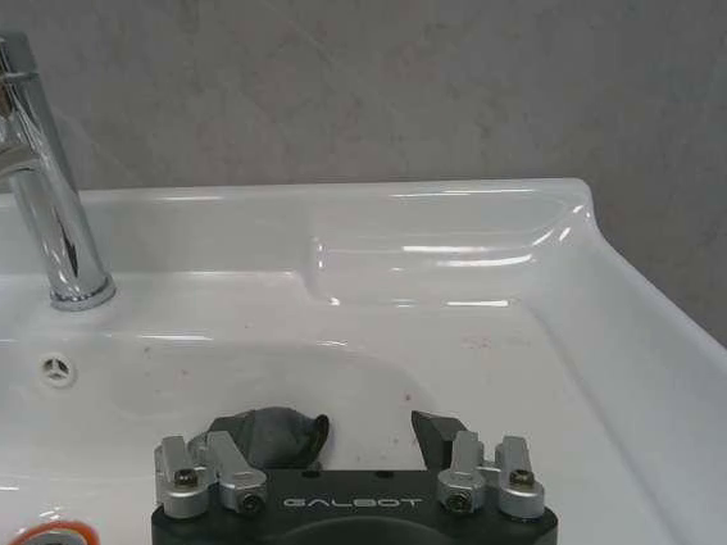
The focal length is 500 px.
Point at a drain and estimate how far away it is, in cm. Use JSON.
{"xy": [58, 372], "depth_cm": 36.7}
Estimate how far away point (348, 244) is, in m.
0.40
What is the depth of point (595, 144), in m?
0.39
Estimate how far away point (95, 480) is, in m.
0.38
